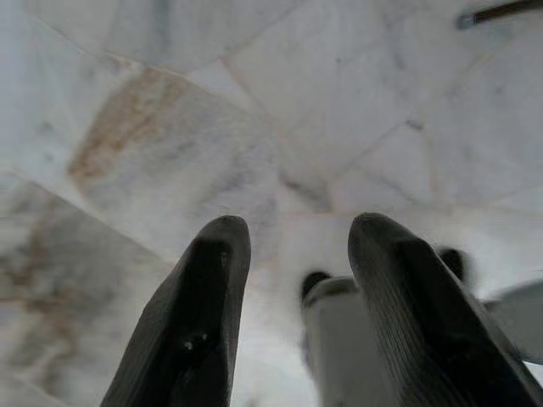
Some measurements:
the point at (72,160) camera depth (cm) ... 68.2
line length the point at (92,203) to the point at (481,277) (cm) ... 75.4
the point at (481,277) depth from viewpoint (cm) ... 64.1
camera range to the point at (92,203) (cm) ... 67.2
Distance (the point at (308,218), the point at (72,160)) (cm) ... 48.0
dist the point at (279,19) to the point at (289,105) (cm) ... 18.5
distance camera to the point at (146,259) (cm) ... 65.9
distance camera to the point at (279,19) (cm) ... 69.8
